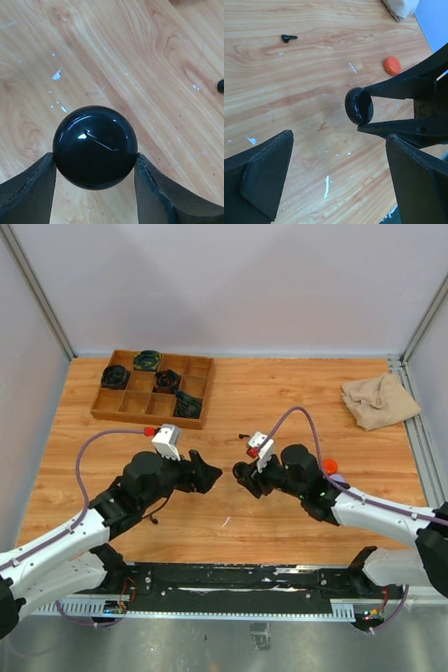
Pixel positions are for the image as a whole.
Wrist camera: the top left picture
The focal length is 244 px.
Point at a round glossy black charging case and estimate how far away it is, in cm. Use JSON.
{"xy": [95, 147], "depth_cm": 13.2}
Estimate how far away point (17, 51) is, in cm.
28.5
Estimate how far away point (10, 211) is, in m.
0.067
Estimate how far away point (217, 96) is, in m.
0.276
